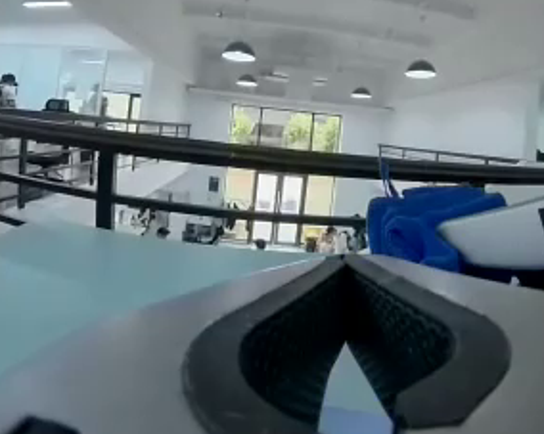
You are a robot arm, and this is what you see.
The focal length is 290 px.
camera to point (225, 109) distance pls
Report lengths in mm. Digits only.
6066
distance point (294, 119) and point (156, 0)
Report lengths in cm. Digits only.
384.5
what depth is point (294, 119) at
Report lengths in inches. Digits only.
246.1
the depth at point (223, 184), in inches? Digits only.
273.5
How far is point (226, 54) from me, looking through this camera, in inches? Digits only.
145.4
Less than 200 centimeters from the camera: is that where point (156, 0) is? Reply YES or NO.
NO
